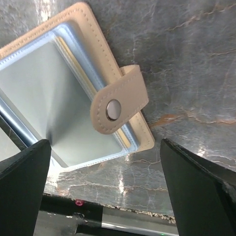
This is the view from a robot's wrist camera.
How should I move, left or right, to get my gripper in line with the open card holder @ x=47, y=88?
Left.
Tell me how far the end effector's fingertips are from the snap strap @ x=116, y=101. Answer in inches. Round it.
2 in.
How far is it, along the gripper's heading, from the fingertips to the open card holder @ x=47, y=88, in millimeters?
15 mm.
